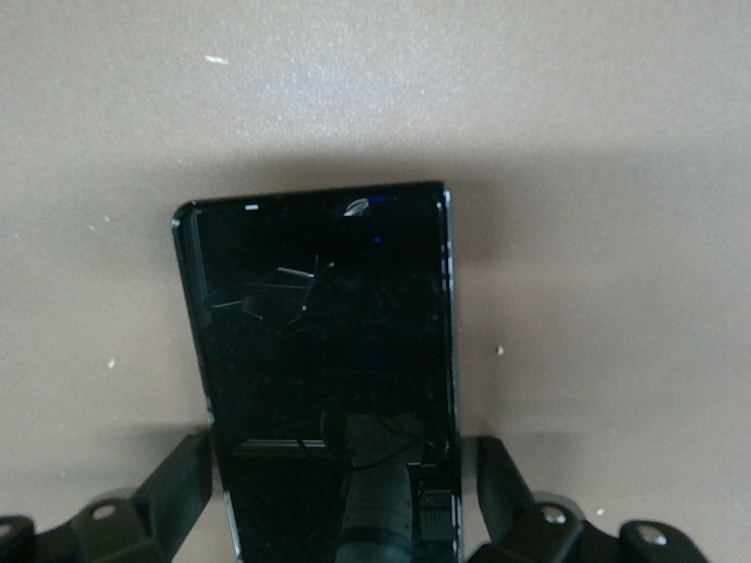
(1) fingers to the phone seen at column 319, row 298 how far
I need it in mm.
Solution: 75
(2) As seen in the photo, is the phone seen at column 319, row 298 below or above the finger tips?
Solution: above
